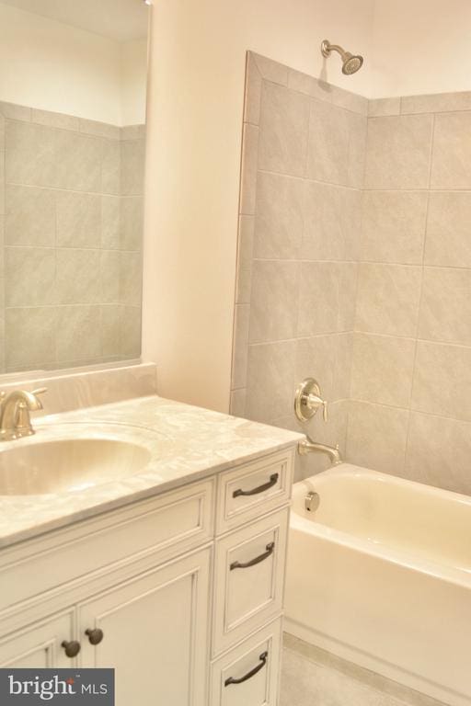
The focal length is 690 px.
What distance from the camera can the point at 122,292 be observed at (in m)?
2.13

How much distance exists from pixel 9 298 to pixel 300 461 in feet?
4.53

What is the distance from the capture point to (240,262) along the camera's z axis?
224 cm

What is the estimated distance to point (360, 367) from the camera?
2.97 metres

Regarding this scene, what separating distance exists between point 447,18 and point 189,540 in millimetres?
2197

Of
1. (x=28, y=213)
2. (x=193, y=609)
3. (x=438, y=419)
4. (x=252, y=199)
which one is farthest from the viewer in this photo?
(x=438, y=419)

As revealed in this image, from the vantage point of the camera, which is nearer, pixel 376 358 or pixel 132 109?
pixel 132 109

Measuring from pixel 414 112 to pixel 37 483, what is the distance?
2026 millimetres

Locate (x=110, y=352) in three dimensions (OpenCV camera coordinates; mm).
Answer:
(-380, -1, 2111)

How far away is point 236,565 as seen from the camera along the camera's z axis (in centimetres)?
165

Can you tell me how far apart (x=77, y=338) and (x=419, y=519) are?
5.16ft

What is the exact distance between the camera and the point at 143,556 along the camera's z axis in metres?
1.39

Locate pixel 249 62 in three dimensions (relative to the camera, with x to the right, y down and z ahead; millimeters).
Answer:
(45, -912, 2178)

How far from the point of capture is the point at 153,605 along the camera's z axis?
1.44 m

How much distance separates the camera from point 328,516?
9.30ft

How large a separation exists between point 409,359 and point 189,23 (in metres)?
1.52

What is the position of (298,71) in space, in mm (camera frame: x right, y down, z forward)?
(219, -978, 2404)

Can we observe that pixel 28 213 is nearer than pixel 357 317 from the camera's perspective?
Yes

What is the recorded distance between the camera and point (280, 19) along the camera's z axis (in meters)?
2.29

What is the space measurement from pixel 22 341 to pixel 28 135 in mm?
537

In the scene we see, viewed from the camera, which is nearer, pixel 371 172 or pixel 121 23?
pixel 121 23

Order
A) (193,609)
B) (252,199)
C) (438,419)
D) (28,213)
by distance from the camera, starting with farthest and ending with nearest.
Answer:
(438,419) → (252,199) → (28,213) → (193,609)

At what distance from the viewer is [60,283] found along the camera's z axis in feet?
6.35
